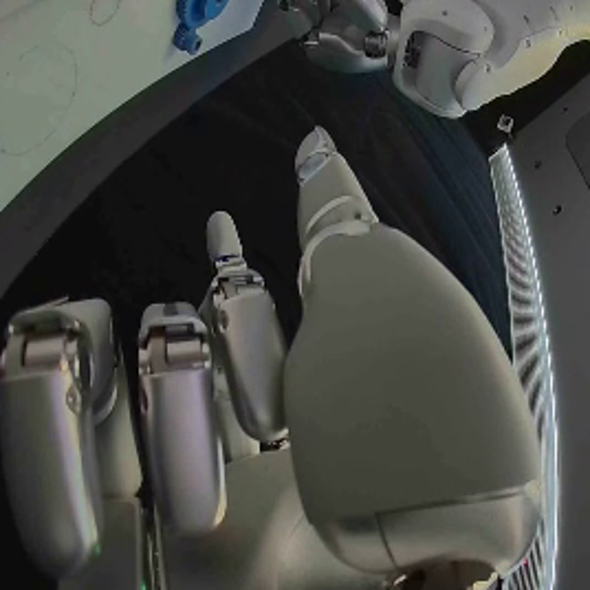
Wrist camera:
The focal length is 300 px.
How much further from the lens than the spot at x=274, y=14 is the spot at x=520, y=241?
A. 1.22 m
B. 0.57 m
A.
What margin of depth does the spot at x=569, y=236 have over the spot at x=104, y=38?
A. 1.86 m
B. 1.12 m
B.
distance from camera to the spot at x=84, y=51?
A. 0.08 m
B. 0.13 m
B.
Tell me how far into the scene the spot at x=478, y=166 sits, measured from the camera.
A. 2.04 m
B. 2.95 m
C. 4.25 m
A.
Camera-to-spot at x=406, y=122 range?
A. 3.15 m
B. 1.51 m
B.
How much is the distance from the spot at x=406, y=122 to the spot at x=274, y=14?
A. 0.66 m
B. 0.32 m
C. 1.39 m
C.
